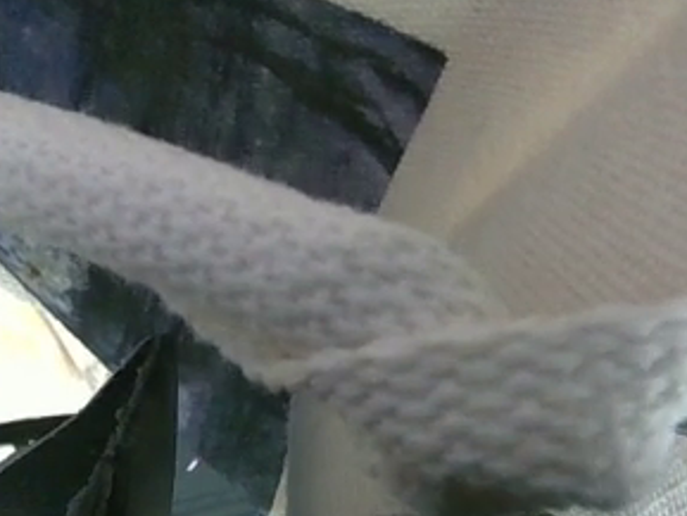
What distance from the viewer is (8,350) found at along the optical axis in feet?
0.999

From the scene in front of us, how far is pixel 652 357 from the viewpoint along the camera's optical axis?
69 millimetres

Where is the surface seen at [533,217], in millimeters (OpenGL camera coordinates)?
(17, 4, -86)

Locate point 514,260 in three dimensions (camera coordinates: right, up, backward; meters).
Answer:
(0.015, 0.000, -0.085)

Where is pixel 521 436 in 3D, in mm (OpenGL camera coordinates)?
(13, -13, -71)

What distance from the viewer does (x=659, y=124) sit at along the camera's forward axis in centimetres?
7.6

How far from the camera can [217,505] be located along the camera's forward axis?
15.99 inches

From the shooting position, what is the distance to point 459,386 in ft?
0.241

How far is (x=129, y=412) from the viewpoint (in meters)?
0.111

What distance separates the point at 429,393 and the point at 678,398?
0.018m

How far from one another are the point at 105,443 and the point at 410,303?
4.4cm

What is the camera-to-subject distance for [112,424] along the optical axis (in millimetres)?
107

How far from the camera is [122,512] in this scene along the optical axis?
8.7cm

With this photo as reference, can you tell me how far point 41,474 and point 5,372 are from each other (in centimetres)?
23.3

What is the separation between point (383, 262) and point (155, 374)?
0.062 m

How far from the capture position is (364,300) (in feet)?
0.250
